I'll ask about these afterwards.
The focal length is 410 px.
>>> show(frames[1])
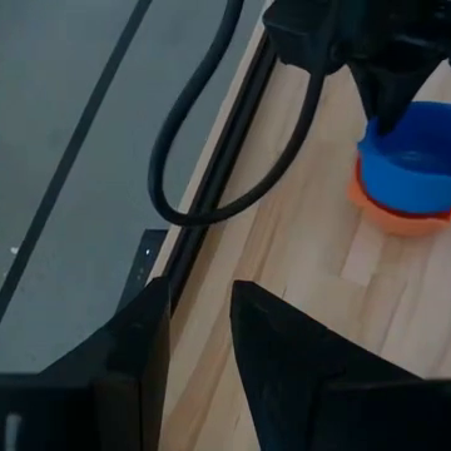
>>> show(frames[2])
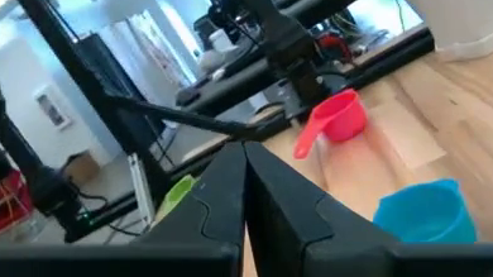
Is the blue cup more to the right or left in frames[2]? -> right
